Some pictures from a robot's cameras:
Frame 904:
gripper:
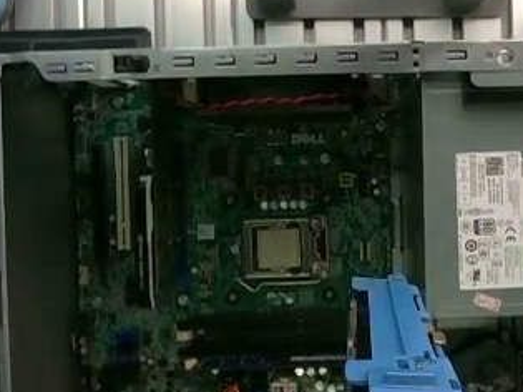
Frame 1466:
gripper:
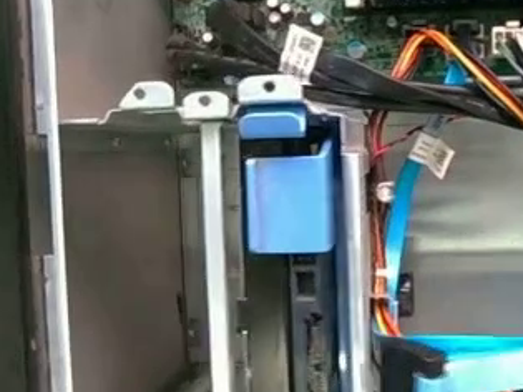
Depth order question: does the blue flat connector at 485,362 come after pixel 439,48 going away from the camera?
No

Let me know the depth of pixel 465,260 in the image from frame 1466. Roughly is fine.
0.32 m

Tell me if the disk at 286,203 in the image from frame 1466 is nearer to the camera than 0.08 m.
No

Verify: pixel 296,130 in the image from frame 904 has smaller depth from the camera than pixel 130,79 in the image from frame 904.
No

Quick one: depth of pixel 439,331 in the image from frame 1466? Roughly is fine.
0.33 m

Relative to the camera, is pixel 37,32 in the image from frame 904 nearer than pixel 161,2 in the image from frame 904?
Yes

